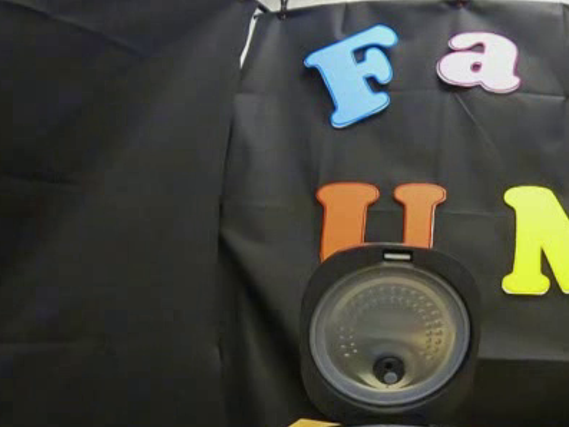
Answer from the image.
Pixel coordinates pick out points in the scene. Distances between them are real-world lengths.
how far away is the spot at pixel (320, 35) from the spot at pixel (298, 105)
Roughly 27.9 cm

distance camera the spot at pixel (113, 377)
Roughly 88.7 cm

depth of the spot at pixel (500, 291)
Roughly 93.6 cm

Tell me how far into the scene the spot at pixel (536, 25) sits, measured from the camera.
Roughly 107.0 cm

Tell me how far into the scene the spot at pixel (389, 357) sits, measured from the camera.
Roughly 52.0 cm

